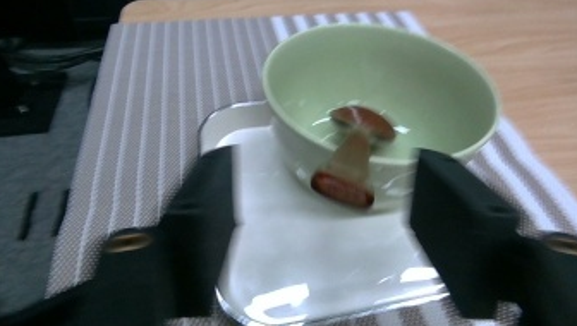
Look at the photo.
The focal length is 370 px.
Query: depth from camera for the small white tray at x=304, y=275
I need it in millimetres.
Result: 188 mm
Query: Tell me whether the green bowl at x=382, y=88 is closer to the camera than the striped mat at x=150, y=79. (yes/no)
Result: yes
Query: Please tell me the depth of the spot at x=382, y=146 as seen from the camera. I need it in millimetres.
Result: 234 mm
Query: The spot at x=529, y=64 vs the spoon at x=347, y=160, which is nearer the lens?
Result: the spoon at x=347, y=160
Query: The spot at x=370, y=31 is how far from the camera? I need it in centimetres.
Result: 23.3 cm
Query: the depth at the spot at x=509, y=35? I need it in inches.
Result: 15.0 in
